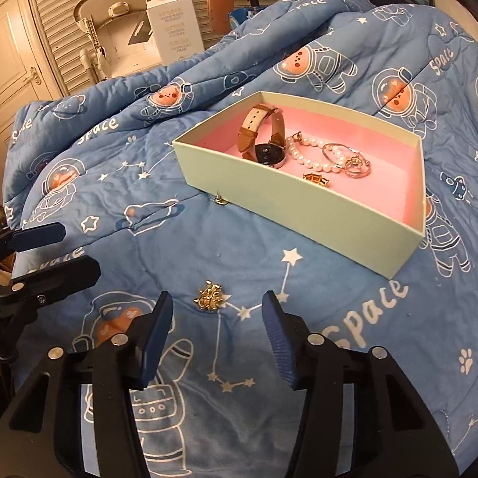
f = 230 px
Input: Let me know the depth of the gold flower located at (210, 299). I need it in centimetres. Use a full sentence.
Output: Seen from the camera, the gold flower located at (210, 299) lies at a depth of 13.9 cm.
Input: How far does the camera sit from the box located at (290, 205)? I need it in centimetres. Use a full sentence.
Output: The distance between the lens and the box located at (290, 205) is 14.3 cm.
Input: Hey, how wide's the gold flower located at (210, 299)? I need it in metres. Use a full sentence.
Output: For the gold flower located at (210, 299), the width is 0.018 m.
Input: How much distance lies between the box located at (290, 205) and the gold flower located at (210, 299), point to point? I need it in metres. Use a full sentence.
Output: The direct distance between the box located at (290, 205) and the gold flower located at (210, 299) works out to 0.080 m.
